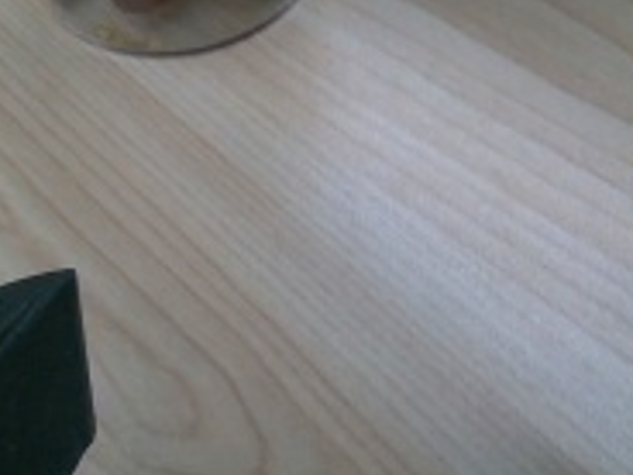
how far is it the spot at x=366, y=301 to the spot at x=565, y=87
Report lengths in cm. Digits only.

6

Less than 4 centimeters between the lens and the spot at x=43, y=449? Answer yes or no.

no

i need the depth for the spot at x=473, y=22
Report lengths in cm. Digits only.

16

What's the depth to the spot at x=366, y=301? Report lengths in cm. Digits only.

13

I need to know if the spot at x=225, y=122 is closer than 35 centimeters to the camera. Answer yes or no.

yes

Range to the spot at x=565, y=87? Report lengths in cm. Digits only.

15

